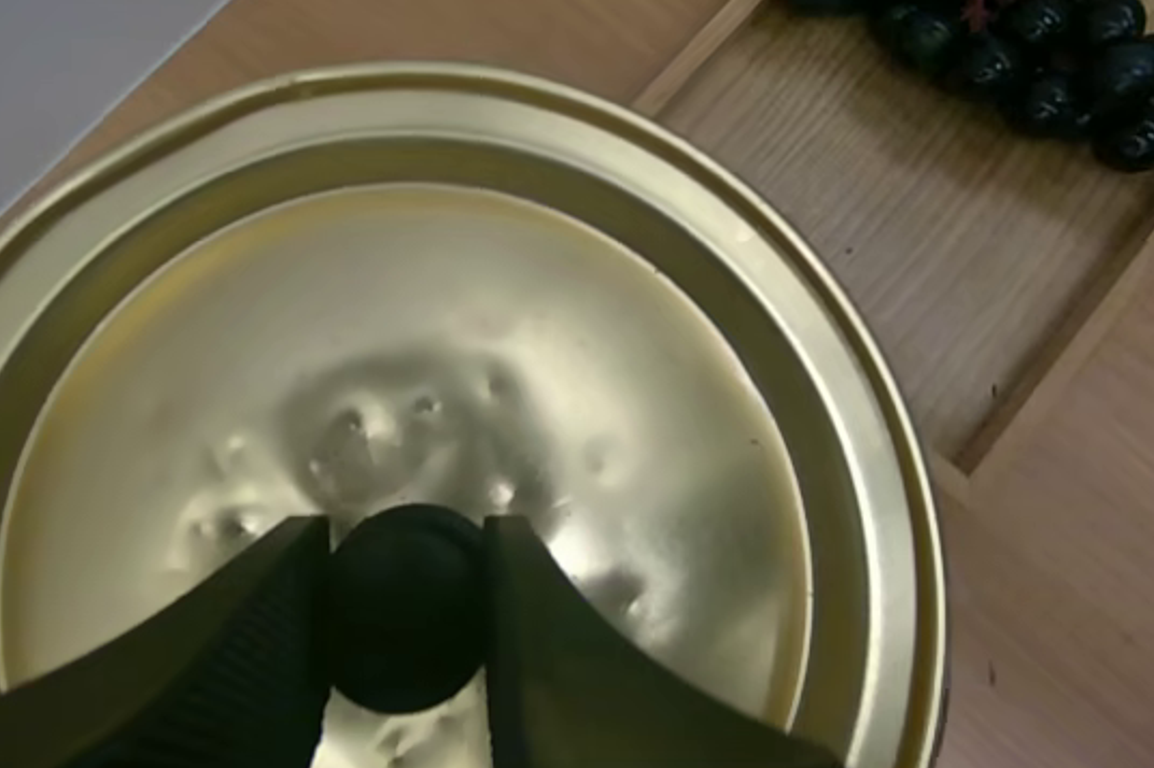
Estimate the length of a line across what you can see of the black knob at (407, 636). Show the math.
Real size ≈ 2.8 cm
Opposite edges: (407, 506), (407, 713)
Size in pixels = 713 - 506 = 207 px
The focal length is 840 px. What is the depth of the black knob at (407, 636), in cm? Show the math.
Depth = focal length * real size / size in pixels = 840 * 2.8 / 207 = 11.4 cm
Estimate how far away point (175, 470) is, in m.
0.139
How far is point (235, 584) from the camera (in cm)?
9.5
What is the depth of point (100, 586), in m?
0.135
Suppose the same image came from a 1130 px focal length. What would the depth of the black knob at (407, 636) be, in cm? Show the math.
Depth = focal length * real size / size in pixels = 1130 * 2.8 / 207 = 15.3 cm
